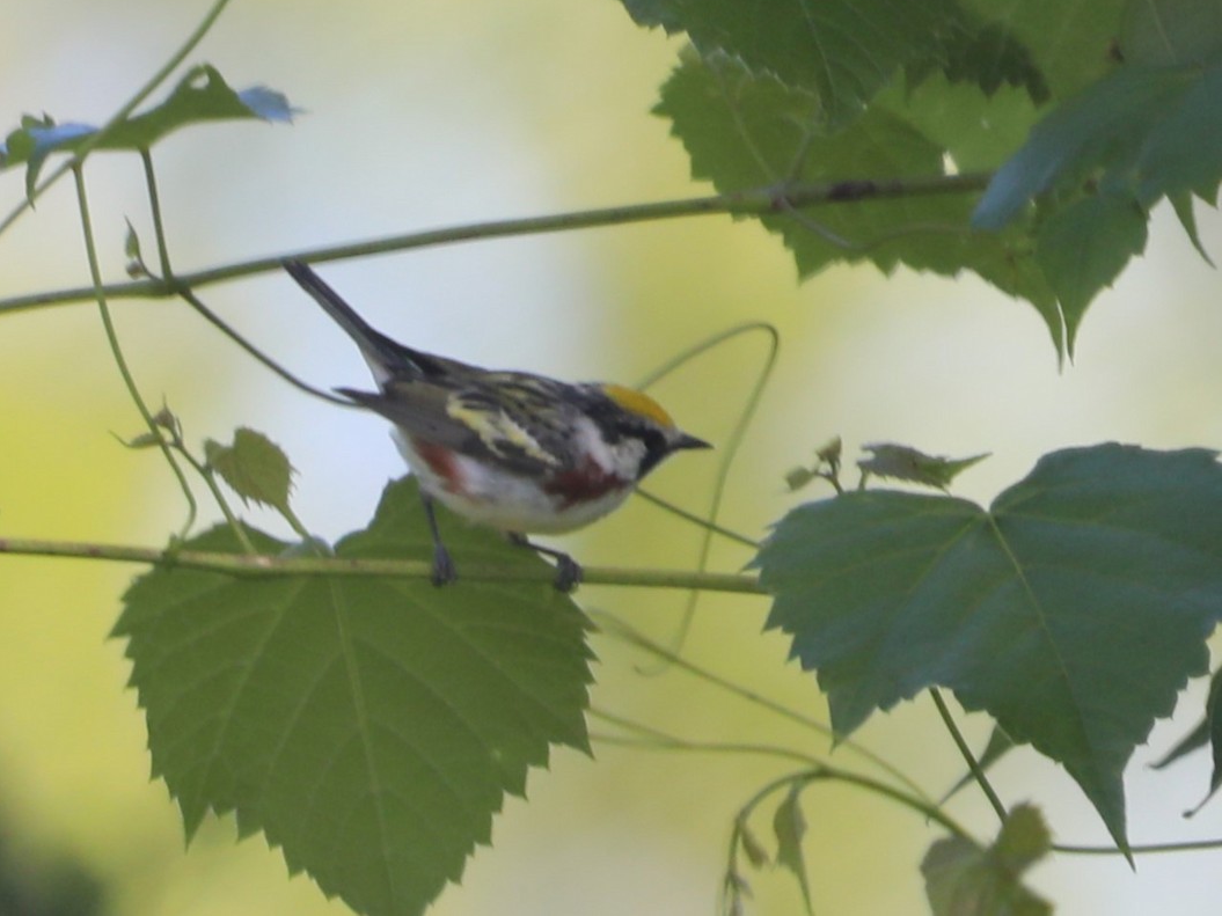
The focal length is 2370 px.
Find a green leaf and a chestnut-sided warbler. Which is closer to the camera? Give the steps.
Green leaf: at (860, 151), depth ≈ 54.4 cm
Chestnut-sided warbler: at (506, 439), depth ≈ 65.8 cm
Compare the depths: 54.4 < 65.8
Closer to the camera: green leaf
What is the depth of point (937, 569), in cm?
44.4
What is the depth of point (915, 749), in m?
0.879
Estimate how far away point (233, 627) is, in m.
0.512
